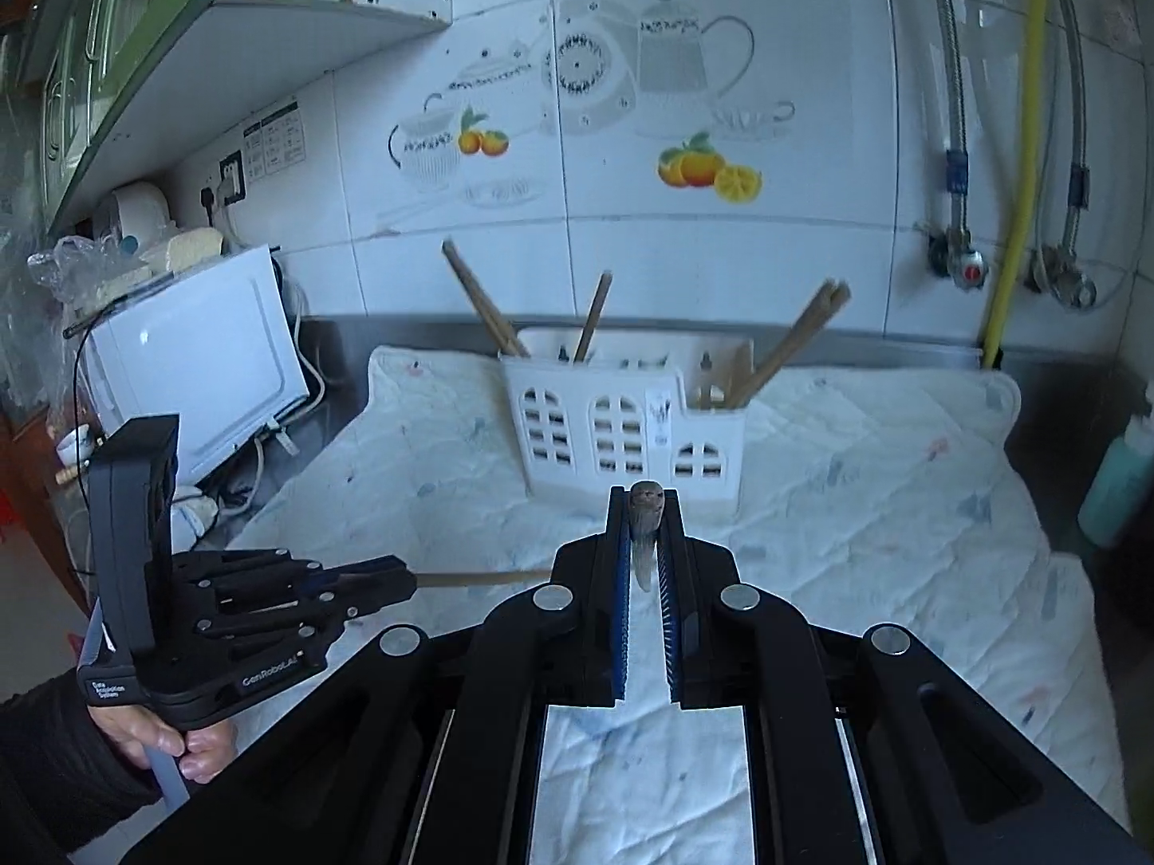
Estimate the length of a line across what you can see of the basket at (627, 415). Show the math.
True span ≈ 18.7 cm
Edges: (512, 414), (744, 428)
Span in the image = √((744 − 512)² + (428 − 414)²) = 232 px
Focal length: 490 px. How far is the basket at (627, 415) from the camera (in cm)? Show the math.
Depth = focal length × true span / span in the image = 490 × 18.7 / 232 = 39.5 cm
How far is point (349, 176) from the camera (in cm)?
52.9
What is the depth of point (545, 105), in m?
0.439
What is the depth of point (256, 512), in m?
0.410
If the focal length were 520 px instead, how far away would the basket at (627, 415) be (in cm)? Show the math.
Depth = focal length × true span / span in the image = 520 × 18.7 / 232 = 41.9 cm
